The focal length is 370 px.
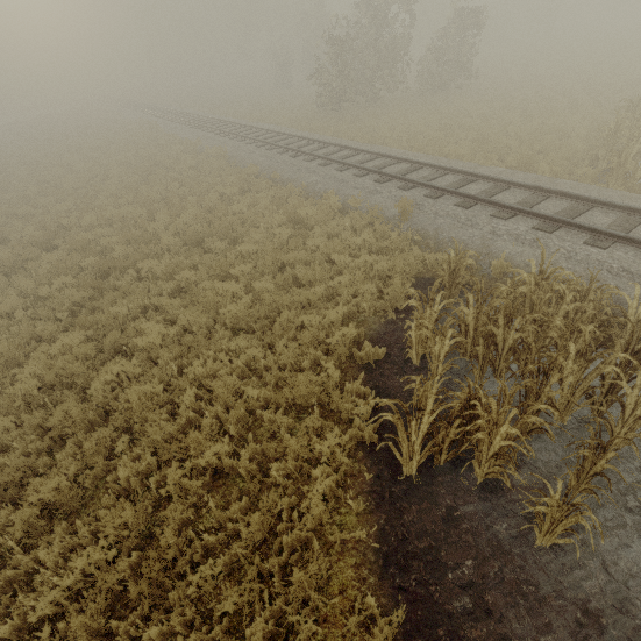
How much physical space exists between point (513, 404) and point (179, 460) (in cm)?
562

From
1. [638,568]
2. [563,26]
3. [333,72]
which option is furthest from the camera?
[563,26]

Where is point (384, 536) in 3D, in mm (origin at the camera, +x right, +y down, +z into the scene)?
(839, 2822, 4772)

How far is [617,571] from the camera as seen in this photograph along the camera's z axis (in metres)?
4.11

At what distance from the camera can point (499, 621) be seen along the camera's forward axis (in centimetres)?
393

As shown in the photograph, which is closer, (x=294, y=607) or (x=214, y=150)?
(x=294, y=607)

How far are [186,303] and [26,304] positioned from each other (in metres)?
5.10

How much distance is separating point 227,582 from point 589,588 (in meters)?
4.26

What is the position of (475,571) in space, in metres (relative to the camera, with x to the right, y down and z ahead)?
(1.85, 3.00, 4.32)

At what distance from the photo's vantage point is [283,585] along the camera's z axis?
453 centimetres

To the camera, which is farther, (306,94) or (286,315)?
(306,94)

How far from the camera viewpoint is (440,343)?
614 centimetres

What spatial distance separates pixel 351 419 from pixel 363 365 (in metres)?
1.27

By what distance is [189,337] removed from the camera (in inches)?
326

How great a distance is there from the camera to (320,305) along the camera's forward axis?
28.0ft

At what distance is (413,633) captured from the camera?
396cm

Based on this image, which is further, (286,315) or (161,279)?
(161,279)

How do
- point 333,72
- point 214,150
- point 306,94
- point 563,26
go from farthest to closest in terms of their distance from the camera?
point 563,26, point 306,94, point 333,72, point 214,150

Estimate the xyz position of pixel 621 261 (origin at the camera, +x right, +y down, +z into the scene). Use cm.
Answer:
(630, -123, 751)
